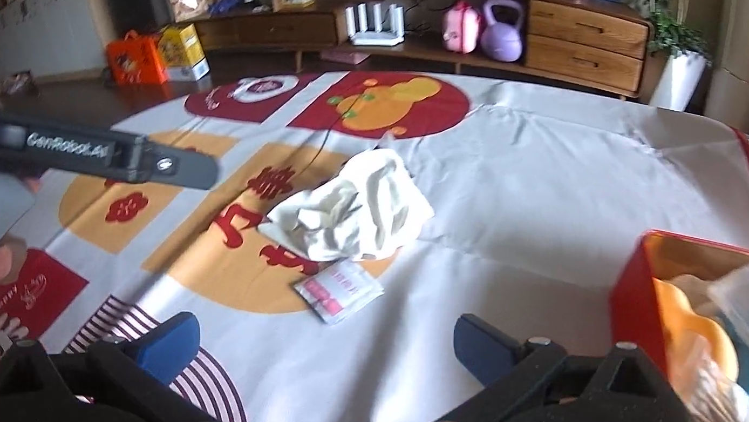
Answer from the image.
**Question:** The length of the cloth at column 368, row 212 is what?
A. 21.9 centimetres B. 5.1 centimetres C. 10.6 centimetres
**Answer:** C

**Question:** To pick up the cloth at column 368, row 212, how wide is it across?
A. 13.2 centimetres B. 6.9 centimetres
**Answer:** B

**Question:** Compute the depth of the box at column 135, row 60 in camera coordinates.
A. 288.1 centimetres B. 205.3 centimetres
**Answer:** B

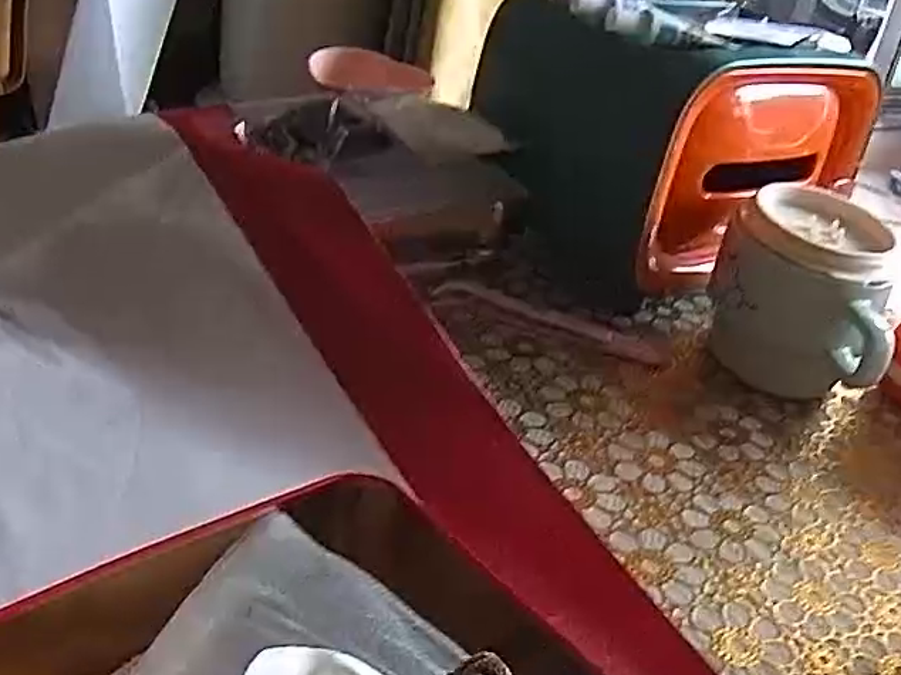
**Question:** To pick up the green mug, how wide is it across?
A. 66.4 centimetres B. 16.2 centimetres C. 8.0 centimetres D. 32.8 centimetres
**Answer:** C

**Question:** Compute the depth of the green mug in camera coordinates.
A. 24.7 centimetres B. 7.5 centimetres C. 13.6 centimetres D. 44.9 centimetres
**Answer:** D

